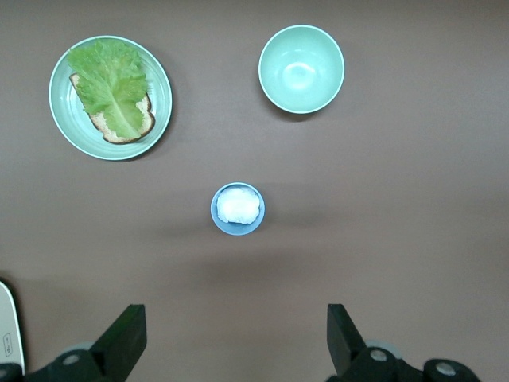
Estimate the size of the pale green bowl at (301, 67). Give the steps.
Physical size ~ 13.6 cm
Opposite edges: (301, 25), (301, 113)
Size in pixels = 113 - 25 = 88 px
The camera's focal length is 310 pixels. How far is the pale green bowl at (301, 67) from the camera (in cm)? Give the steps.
Depth = focal length * physical size / size in pixels = 310 * 13.6 / 88 = 47.9 cm
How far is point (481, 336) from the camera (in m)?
0.600
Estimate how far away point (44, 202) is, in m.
0.543
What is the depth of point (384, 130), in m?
0.546
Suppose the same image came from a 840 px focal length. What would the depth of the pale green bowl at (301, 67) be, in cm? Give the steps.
Depth = focal length * physical size / size in pixels = 840 * 13.6 / 88 = 129.8 cm
